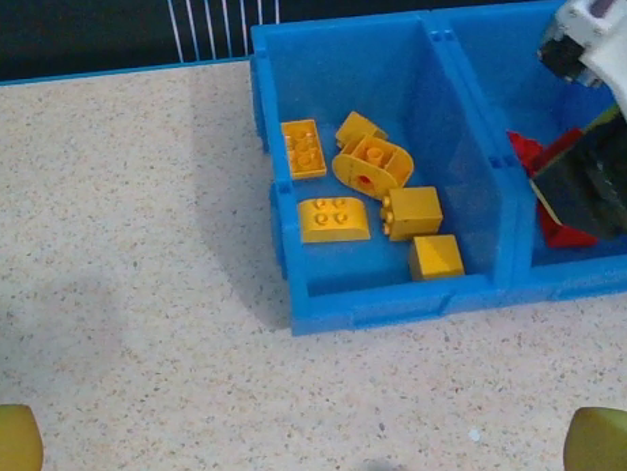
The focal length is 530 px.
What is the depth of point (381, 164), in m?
0.460
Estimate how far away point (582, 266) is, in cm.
37.0
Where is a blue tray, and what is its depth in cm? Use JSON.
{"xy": [450, 78], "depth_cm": 40.0}
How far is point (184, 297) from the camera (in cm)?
42.4
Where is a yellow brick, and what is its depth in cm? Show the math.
Pixel: (435, 259)
Edge pixels: (410, 260), (459, 254)
Span in pixels = √((459 - 410)² + (260 - 254)²) = 49 px
True span ≈ 3.7 cm
Depth = focal length × true span / span in pixels = 530 × 3.7 / 49 = 40.0 cm
